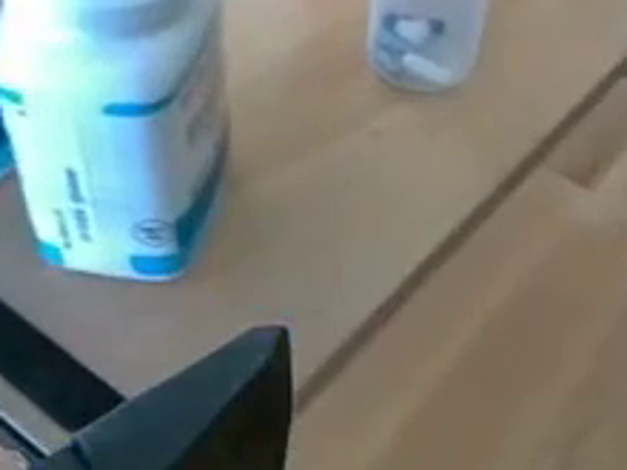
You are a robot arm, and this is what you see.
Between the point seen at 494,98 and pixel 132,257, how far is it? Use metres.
0.120 m

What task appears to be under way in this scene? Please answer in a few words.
Possibly handling or sorting pills

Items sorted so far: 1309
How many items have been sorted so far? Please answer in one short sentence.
So far, 1309 items have been sorted.

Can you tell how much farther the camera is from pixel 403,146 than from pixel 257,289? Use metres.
0.034 m

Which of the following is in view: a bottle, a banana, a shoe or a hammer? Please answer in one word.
Bottle

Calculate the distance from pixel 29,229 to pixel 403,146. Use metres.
0.098 m

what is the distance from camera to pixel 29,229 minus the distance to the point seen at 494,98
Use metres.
-0.040 m

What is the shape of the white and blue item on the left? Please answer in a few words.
Boxy with rounded corners

